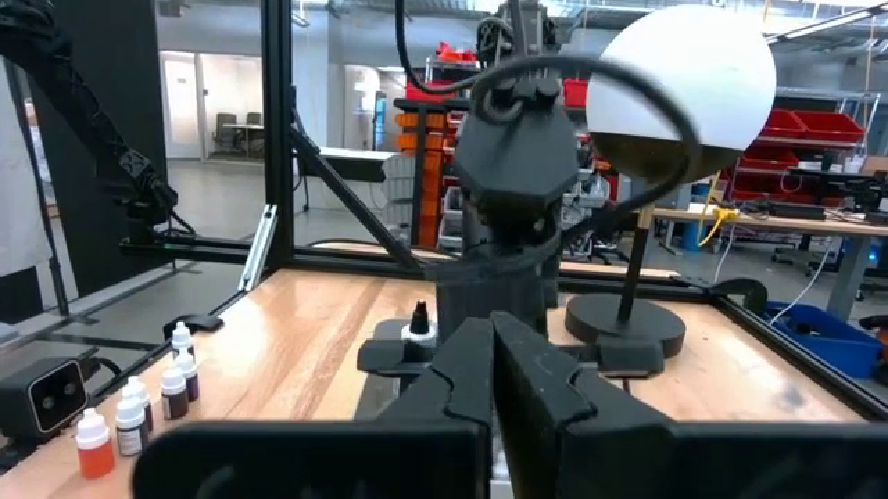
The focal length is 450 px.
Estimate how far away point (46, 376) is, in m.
0.34
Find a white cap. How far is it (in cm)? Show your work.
Location: (93, 434)
Edges: (92, 408), (92, 448)
Size in the image = 448 - 408 = 40 px
True size ≈ 2.7 cm
Depth = focal length * true size / size in the image = 450 * 2.7 / 40 = 30.4 cm
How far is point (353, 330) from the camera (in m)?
0.56
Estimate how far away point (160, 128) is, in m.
2.80
